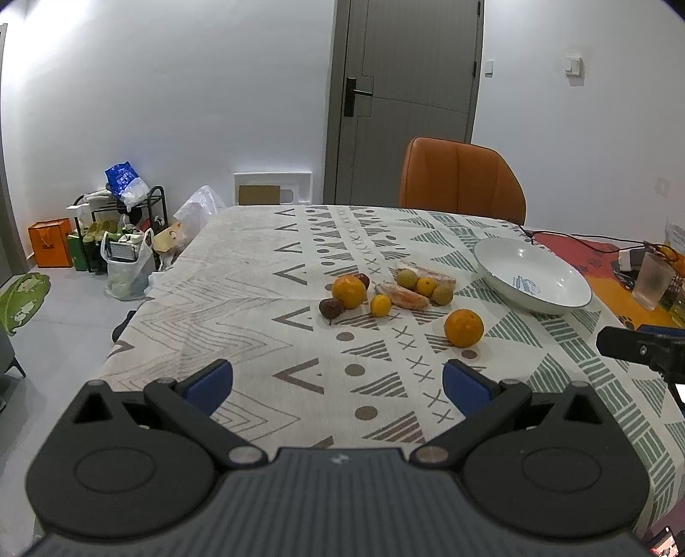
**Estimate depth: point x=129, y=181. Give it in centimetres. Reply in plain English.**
The depth is 152.6 cm.

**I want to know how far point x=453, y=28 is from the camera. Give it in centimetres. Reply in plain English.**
Around 135.9 cm.

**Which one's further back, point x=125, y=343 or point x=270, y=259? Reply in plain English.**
Looks like point x=270, y=259.

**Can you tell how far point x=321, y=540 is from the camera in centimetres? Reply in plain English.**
About 3.8 cm.

